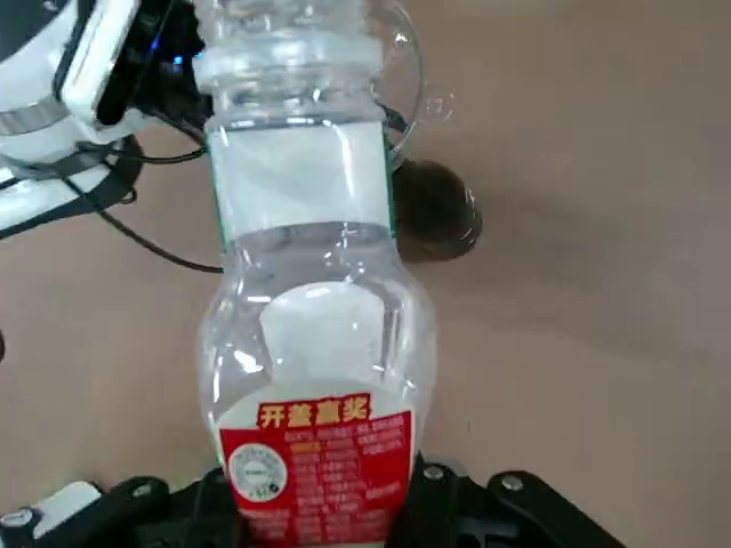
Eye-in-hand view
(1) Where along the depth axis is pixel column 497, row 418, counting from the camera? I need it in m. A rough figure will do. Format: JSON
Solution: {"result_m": 0.53}
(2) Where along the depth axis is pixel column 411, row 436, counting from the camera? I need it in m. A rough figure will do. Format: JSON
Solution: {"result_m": 0.09}
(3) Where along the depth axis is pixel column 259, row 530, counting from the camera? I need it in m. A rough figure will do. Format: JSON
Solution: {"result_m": 0.09}
